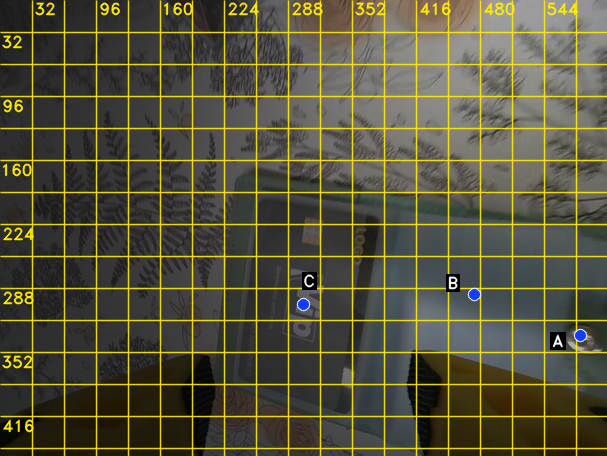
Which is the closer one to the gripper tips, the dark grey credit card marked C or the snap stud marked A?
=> the dark grey credit card
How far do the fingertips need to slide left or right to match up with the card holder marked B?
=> right: 61 mm
